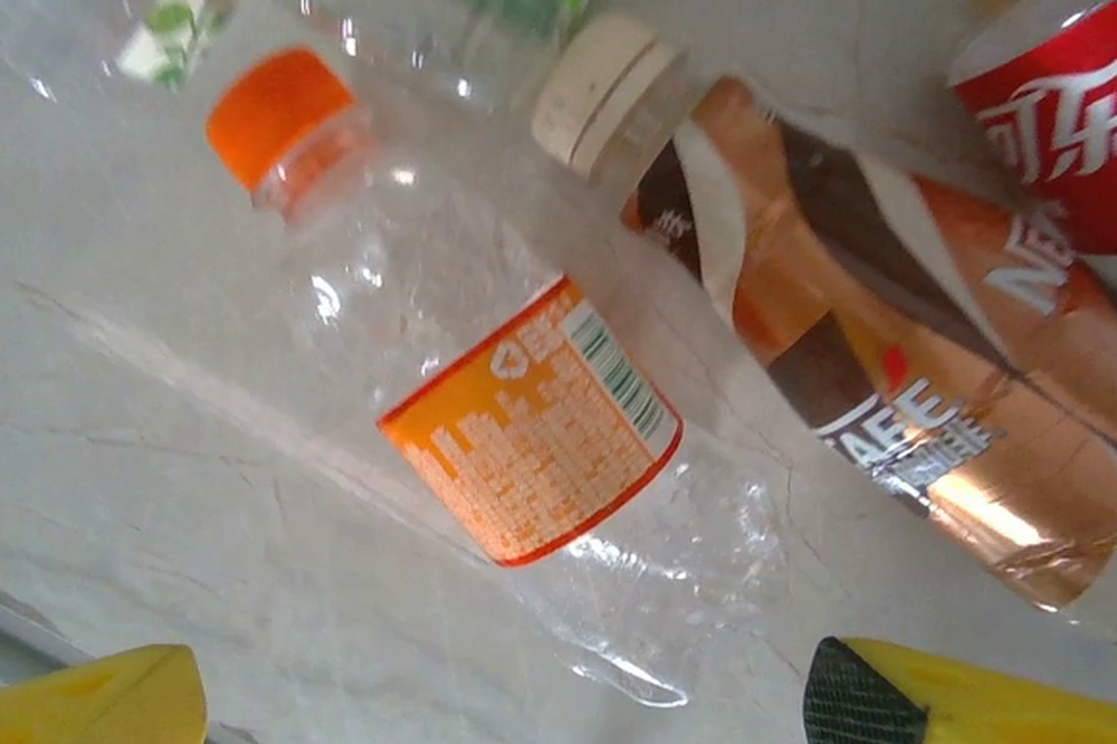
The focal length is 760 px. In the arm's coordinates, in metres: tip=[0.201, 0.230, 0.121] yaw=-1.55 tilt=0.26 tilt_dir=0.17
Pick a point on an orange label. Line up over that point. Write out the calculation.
Orange label: at (543, 431)
Spot straight below the gripper: (514, 522)
Gap right in the picture ≈ 0.006 m
Gap up in the picture ≈ 0.019 m
Picture right, in the arm's axes = (cos(yaw), sin(yaw)) = (cos(-1.55), sin(-1.55)) = (0.021, -1.000)
Picture up, in the arm's axes = (-sin(yaw), cos(yaw)) = (1.000, 0.021)
Move = gap right × picture right + gap up × picture up = 0.006 × (0.021, -1.000) + 0.019 × (1.000, 0.021) = (0.019, -0.006) m
Goal = tip + move = (0.201, 0.230) + (0.019, -0.006) = (0.220, 0.224) m
Length of the move = √(0.019² + (-0.006)²) = 0.01992 m
Lined up already (within 0.02 m)? 0.01992 < 0.02, so yes
